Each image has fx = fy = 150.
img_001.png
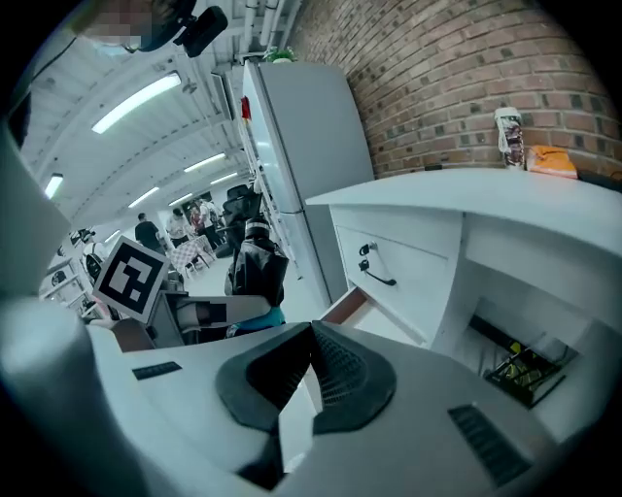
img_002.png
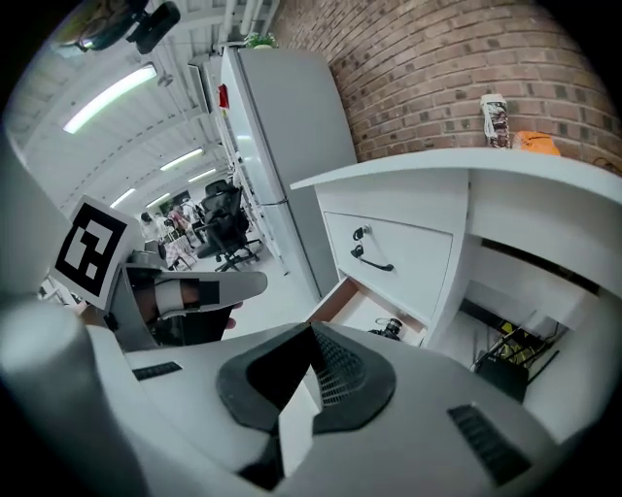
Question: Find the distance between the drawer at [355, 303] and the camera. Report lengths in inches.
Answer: roughly 19.6 in

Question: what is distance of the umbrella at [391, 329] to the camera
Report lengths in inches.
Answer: roughly 13.4 in

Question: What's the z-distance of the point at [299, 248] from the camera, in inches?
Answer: roughly 29.4 in

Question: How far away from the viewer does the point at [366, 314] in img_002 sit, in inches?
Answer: roughly 17.6 in

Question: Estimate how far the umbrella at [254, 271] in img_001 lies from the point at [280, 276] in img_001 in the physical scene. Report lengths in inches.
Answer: roughly 1.3 in

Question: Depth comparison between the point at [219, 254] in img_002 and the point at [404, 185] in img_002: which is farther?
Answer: the point at [219, 254] in img_002

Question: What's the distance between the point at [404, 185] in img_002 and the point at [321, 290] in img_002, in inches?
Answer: roughly 32.0 in

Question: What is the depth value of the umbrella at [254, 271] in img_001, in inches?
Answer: roughly 6.8 in

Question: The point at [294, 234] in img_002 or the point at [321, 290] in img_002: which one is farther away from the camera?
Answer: the point at [321, 290] in img_002

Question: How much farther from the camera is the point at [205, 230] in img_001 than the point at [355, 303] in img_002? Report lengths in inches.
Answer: 102.9 in

